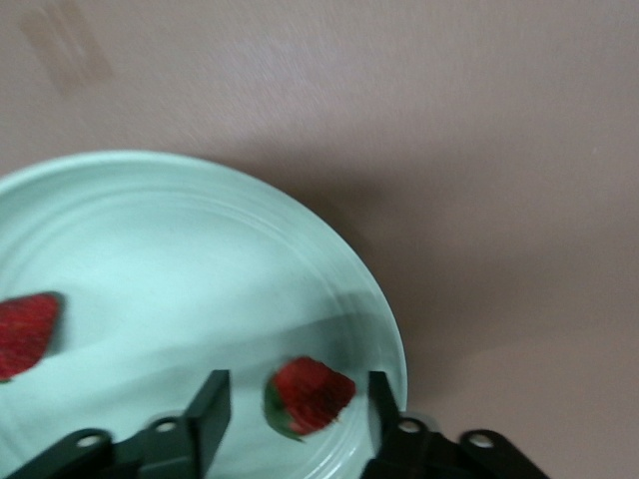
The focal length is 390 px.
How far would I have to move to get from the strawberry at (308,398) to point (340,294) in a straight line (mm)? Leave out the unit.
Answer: 43
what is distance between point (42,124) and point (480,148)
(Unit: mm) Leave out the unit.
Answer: 173
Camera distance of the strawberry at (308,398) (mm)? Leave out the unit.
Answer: 154
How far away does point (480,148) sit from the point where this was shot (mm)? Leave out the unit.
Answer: 158
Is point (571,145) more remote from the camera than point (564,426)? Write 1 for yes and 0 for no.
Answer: 0
